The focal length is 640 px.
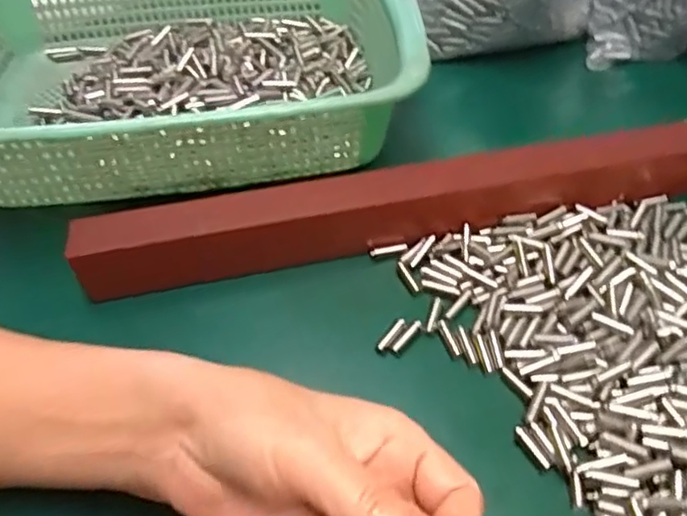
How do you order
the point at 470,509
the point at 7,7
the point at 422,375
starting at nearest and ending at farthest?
the point at 470,509, the point at 422,375, the point at 7,7

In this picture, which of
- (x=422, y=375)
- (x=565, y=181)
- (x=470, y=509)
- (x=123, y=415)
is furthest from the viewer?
(x=565, y=181)

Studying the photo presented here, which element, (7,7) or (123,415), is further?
(7,7)

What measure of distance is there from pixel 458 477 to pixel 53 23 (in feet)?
1.452

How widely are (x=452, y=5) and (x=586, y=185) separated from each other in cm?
17.8

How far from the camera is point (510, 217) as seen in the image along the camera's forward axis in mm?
357

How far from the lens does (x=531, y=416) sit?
11.28 inches

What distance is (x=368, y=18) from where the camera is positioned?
46.2 centimetres

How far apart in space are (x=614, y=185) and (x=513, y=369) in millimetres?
133

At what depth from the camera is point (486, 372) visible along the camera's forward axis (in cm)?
30.7

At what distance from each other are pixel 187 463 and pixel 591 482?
16.2 cm

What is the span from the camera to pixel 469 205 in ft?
1.139

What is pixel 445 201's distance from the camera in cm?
34.2

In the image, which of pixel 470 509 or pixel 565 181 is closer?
pixel 470 509

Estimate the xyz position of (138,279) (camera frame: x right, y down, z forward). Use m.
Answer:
(-0.106, 0.011, 0.343)

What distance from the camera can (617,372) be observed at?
0.287 metres

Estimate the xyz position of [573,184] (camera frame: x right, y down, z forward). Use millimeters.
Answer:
(131, -42, 352)

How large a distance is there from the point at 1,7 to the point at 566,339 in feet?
1.433

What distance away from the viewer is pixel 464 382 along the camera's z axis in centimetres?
30.8

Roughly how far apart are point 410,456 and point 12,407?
150mm

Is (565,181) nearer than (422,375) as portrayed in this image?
No

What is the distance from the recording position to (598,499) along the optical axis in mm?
260

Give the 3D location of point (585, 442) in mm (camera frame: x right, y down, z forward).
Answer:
(108, 82, 281)
